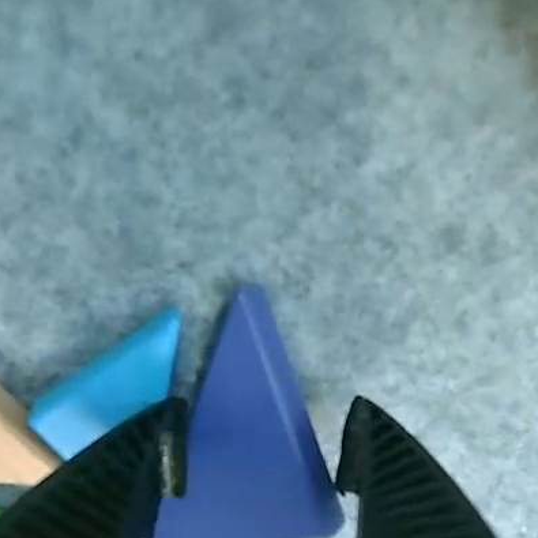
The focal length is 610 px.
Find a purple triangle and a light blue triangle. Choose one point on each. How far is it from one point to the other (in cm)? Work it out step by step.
Purple triangle: at (260, 489), depth ≈ 11.8 cm
Light blue triangle: at (100, 397), depth ≈ 11.5 cm
Offset across the image ≈ 3.5 cm
Depth offset = 11.8 - 11.5 = 0.3 cm
Distance = sqrt(offset across the image^2 + depth offset^2) = sqrt(3.5^2 + 0.3^2) = 3.5 cm
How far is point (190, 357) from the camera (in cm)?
12.2
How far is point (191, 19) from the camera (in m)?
0.102
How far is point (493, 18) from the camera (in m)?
0.106
